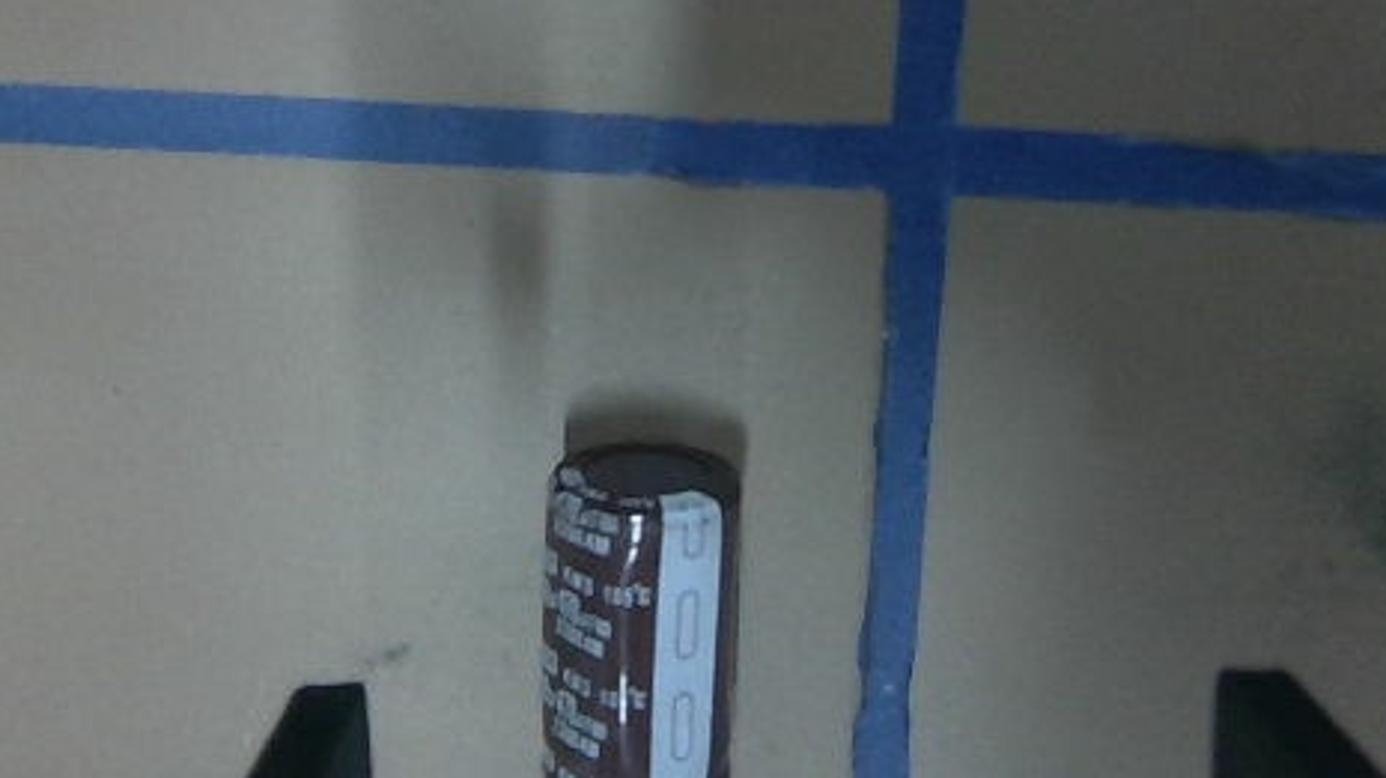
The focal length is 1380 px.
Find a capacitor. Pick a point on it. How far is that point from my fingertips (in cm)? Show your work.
Where the fingertips would meet: pixel (779, 708), depth ≈ 16.0 cm
Capacitor: pixel (642, 633), depth ≈ 19.8 cm
Ahead = object depth - fingertip depth = 19.8 - 16.0 = 3.8 cm
Right of the fingertips ≈ -1.7 cm
Down from the fingertips ≈ 0.3 cm
Total distance = √(ahead² + right² + down²) = √(3.8² + (-1.7)² + 0.3²) = 4.2 cm
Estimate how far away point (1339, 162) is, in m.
0.208
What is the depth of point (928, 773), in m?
0.232
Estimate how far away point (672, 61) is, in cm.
21.3
